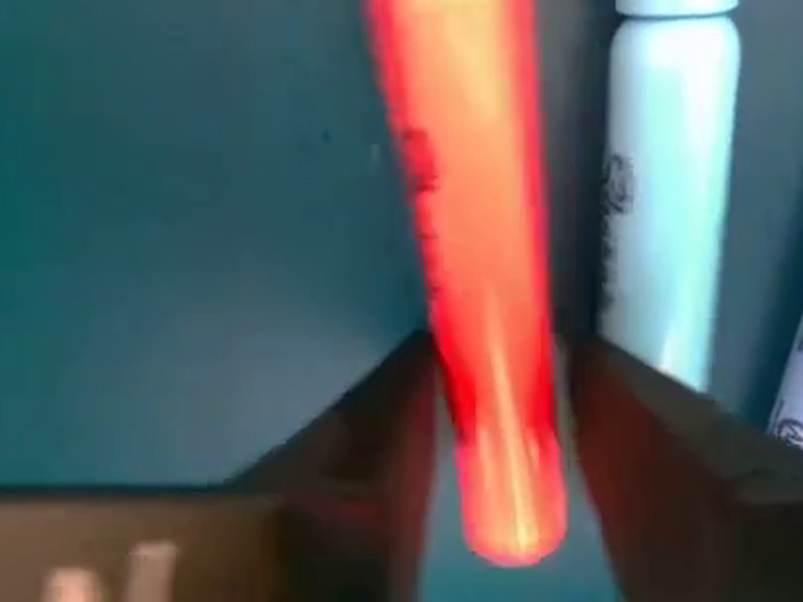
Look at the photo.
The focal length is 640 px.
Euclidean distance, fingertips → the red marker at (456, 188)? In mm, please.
40 mm
